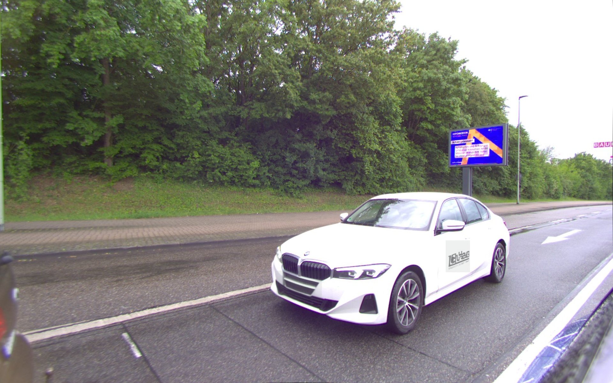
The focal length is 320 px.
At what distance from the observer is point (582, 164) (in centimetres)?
6392

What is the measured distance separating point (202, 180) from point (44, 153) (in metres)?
6.93

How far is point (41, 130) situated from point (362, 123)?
56.2 feet

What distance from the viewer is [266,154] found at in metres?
19.1

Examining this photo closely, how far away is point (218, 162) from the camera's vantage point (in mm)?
17160

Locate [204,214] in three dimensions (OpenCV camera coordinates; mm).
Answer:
(-4364, 1147, 14158)

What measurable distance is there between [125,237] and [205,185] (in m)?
8.80

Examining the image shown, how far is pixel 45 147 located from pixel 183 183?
234 inches

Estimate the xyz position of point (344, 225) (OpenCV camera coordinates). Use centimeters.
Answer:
(60, 51, 448)

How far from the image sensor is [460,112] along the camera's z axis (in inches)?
1115

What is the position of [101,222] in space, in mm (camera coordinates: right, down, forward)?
(-7020, 1160, 11042)

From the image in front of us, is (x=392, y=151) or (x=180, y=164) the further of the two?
(x=392, y=151)

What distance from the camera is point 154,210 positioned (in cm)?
1442

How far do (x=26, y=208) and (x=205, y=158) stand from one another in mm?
7670

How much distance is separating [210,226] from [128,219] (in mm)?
3808

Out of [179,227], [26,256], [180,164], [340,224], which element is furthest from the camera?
[180,164]

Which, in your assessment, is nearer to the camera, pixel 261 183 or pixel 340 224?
pixel 340 224

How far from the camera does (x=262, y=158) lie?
19.7m

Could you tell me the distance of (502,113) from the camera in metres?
36.8

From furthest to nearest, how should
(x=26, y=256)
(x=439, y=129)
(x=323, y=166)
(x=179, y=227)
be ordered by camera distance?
1. (x=439, y=129)
2. (x=323, y=166)
3. (x=179, y=227)
4. (x=26, y=256)

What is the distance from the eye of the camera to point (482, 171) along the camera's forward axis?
125 feet

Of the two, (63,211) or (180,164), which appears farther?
(180,164)

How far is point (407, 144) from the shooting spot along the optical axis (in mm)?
25124
